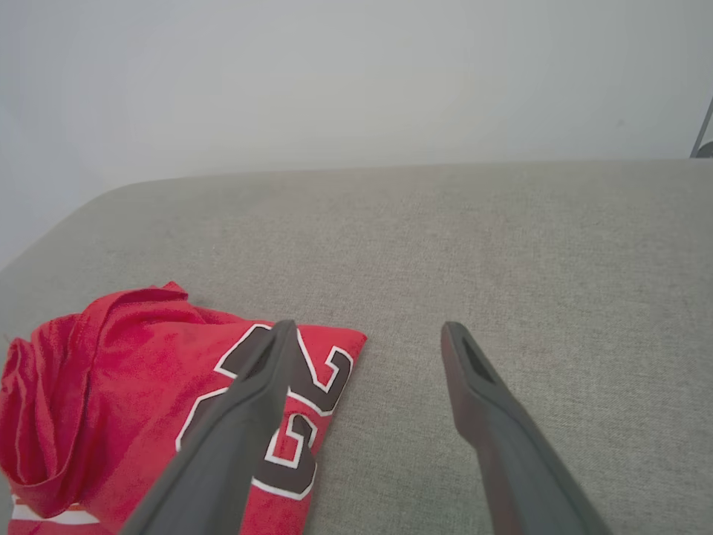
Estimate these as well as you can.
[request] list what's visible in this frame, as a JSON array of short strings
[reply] ["red cloth item with black and white markings", "grey flat surface", "pale wall", "two dark gripper fingers", "thin dark object at the right edge"]
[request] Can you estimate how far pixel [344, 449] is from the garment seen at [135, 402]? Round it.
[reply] 12cm
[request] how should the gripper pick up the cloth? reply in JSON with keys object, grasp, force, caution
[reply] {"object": "red cloth item", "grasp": "pinch a raised fold on the left side", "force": "light but firm enough that the fabric doesn't slip", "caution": "lift slowly, it's soft and will change shape; don't drive the fingertips into the surface below"}
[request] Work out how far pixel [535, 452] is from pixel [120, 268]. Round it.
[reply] 45cm
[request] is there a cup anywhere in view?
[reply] No, there's no cup in view.
